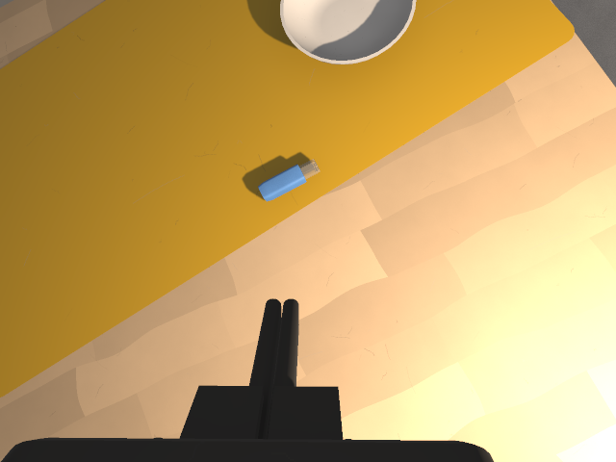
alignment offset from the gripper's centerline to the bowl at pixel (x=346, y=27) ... right 1.7 inches; up 5.1 inches
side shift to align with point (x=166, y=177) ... left 5.1 inches
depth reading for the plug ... 12.8 inches
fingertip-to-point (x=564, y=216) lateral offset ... right 8.7 inches
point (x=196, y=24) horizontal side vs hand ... left
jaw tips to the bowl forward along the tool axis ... 11.3 inches
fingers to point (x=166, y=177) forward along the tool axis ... 9.3 inches
